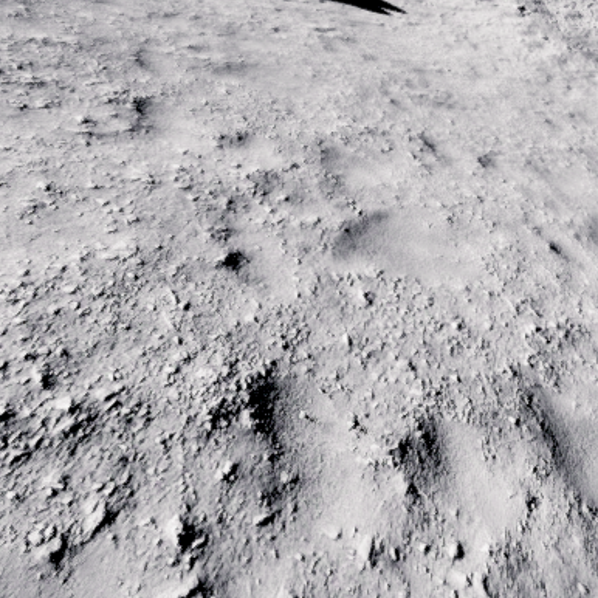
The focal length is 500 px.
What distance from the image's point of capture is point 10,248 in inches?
139

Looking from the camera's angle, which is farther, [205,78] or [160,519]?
[205,78]

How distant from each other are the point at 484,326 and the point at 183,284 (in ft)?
8.45

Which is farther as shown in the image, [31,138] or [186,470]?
[31,138]

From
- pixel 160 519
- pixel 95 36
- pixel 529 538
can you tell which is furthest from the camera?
pixel 95 36

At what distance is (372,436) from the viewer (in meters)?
3.15

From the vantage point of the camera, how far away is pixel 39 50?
20.0 feet

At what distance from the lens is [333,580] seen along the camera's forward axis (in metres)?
2.43

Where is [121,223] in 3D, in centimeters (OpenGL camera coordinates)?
(-133, 58, -407)

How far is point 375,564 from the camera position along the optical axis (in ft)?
8.32

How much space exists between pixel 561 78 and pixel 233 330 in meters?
13.7

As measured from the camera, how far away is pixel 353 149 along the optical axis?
658 centimetres

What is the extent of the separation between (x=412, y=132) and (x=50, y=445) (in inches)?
269

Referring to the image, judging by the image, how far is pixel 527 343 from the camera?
4.26 m

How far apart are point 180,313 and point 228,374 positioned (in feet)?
1.90

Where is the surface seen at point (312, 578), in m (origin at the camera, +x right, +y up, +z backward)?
(0.08, -1.35, -2.42)

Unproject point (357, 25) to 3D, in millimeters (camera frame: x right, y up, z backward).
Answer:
(1481, 6718, -12031)

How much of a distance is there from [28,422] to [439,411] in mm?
2440

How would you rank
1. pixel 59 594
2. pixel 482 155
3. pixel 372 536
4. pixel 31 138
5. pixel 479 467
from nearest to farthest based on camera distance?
pixel 59 594 → pixel 372 536 → pixel 479 467 → pixel 31 138 → pixel 482 155

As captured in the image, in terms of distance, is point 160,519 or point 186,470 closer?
point 160,519

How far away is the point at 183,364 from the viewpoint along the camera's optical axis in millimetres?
3177

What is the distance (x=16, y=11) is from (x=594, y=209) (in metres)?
8.42

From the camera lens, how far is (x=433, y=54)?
1189 cm
